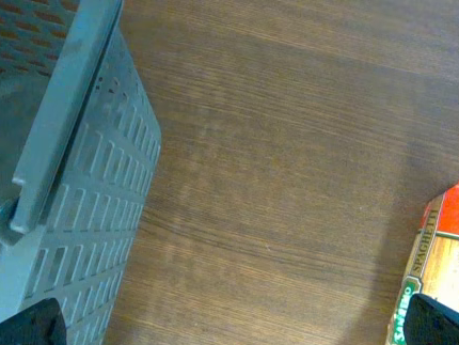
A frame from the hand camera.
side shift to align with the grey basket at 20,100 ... left by 11 inches
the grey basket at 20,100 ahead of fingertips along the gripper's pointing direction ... 14 inches
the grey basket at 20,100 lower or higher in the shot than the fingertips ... higher
